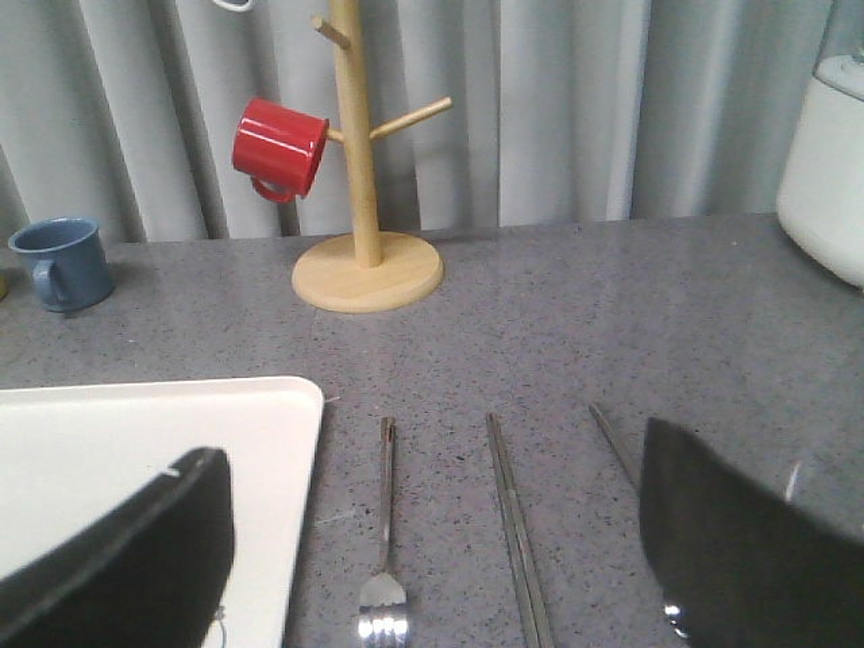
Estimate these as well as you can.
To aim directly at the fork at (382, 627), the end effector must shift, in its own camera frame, down.
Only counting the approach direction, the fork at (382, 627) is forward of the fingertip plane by sixteen centimetres.
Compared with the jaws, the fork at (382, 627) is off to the left.
